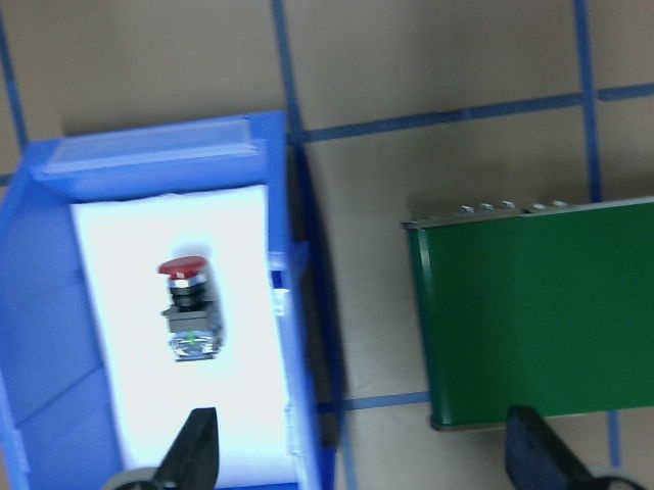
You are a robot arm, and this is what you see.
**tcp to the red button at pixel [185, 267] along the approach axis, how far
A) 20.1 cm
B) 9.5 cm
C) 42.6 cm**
A)

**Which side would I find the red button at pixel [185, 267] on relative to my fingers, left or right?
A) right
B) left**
B)

